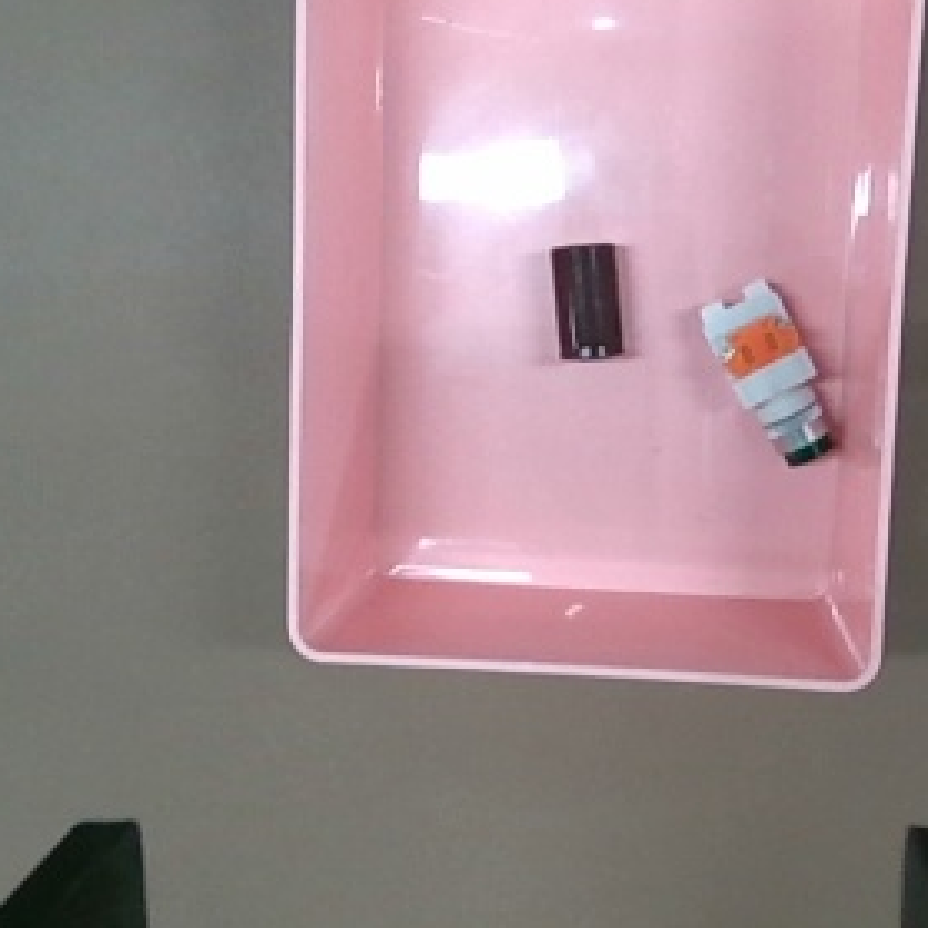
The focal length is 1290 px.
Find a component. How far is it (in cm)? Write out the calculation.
Position in the image: (753, 337)
Endpoints: (736, 305), (817, 454)
Span in the image = √((817 − 736)² + (454 − 305)²) = 170 px
Real span ≈ 7.7 cm
Depth = focal length × real span / span in the image = 1290 × 7.7 / 170 = 58.4 cm
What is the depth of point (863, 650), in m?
0.528
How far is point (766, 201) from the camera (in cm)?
59.8
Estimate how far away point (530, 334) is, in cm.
61.1
